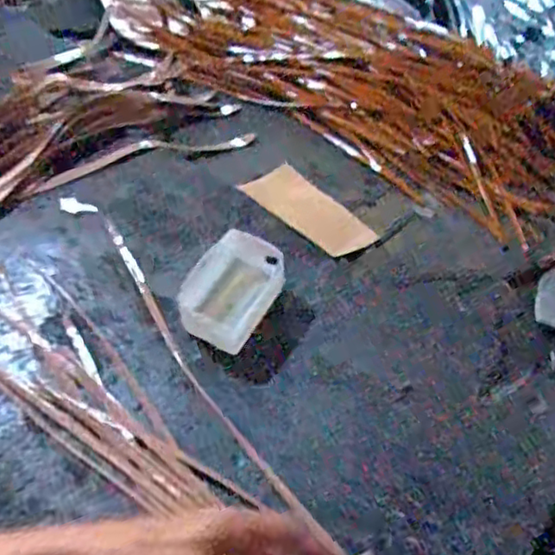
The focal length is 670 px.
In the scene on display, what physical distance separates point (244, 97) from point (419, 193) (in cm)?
27.0

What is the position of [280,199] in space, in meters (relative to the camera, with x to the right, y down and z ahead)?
(0.004, -0.087, 0.743)

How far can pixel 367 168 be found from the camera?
80.7 cm

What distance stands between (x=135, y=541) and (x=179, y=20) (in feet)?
2.570

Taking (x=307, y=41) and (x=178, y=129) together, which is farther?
(x=307, y=41)

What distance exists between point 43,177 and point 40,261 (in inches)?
4.81

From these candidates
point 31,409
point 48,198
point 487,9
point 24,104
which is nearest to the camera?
point 31,409

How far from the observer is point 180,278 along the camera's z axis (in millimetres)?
655

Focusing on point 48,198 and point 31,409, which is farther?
point 48,198

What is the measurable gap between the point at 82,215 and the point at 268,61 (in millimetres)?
351

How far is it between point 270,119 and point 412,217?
236 mm

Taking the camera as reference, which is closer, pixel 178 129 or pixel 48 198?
pixel 48 198

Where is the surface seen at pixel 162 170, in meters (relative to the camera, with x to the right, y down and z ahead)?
(-0.131, -0.123, 0.766)

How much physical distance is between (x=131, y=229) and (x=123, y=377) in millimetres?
168

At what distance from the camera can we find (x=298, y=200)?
74.8 centimetres

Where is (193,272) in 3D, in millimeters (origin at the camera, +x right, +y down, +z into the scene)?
(-80, -5, 639)

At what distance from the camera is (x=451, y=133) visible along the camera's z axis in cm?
81.2

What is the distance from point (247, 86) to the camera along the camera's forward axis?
0.884 metres

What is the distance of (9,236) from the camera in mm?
704

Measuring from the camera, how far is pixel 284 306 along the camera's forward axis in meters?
0.630

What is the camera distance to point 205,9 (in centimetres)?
95.3

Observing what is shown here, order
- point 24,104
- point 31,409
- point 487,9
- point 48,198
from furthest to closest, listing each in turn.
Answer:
point 487,9, point 24,104, point 48,198, point 31,409

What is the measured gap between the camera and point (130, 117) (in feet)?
2.723
